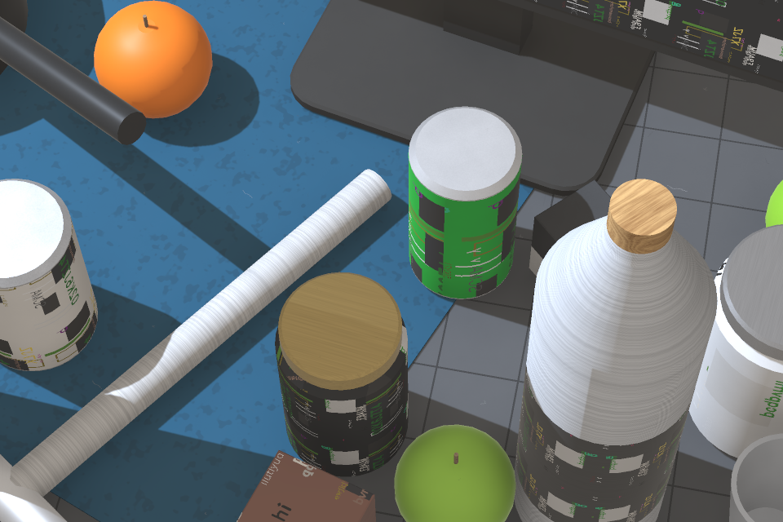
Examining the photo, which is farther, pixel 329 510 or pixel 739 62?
pixel 739 62

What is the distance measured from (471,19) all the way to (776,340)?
0.355 m

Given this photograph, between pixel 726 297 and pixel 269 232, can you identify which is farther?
pixel 269 232

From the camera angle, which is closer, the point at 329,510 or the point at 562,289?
the point at 562,289

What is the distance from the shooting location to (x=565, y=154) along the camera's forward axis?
3.931 ft

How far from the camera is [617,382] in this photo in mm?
875

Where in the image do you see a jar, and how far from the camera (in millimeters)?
(343, 373), 987 millimeters

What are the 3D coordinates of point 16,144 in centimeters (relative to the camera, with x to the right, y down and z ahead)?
(-24.8, -7.7, 121.9)

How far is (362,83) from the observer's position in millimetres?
1229

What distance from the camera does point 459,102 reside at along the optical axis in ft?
4.004

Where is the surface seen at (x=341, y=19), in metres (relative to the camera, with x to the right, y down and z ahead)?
(-0.034, -0.165, 1.257)

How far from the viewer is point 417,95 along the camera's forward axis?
1224 mm

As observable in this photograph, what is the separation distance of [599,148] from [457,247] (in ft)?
0.510

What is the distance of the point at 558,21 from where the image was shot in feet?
4.115

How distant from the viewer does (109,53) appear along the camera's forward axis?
46.47 inches

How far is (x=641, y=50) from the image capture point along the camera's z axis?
4.071 feet

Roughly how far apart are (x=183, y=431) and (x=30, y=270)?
0.143 m

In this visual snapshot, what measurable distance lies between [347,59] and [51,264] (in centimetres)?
28.8
